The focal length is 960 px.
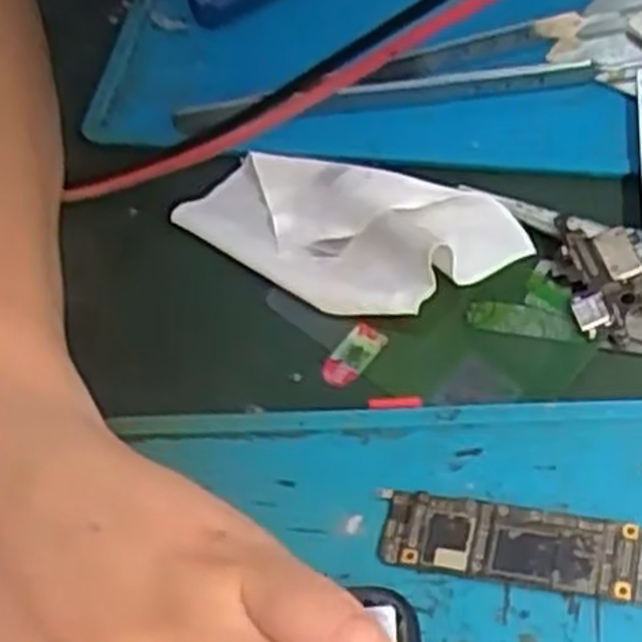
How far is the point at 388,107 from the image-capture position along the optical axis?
31.0cm

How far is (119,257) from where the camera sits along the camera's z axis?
0.979ft

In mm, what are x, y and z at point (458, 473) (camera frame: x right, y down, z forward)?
(34, 38, 237)

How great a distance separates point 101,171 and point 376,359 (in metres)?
0.108

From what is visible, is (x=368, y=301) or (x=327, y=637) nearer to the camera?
(x=327, y=637)

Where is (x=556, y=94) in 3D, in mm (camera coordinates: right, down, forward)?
(73, -70, 300)

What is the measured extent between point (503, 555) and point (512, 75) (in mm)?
152

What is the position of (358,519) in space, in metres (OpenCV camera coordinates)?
(0.009, 0.049, 0.236)

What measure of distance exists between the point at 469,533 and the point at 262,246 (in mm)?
111

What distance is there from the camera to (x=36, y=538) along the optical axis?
18.9 centimetres

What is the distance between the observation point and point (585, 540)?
216mm

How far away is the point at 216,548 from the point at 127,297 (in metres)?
0.110

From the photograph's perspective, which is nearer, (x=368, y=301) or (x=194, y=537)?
(x=194, y=537)

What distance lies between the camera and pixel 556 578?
0.214 meters

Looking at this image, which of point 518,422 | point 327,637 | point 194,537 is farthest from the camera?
point 518,422

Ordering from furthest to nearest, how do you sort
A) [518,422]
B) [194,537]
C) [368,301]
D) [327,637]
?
[368,301], [518,422], [194,537], [327,637]

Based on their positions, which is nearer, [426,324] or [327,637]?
[327,637]

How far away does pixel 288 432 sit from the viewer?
0.254 meters

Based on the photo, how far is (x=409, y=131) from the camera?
311 millimetres

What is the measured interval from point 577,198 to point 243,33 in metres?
0.129

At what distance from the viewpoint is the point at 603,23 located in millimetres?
307

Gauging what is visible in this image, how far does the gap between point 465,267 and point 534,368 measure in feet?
0.121

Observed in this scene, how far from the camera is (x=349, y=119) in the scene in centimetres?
31.5
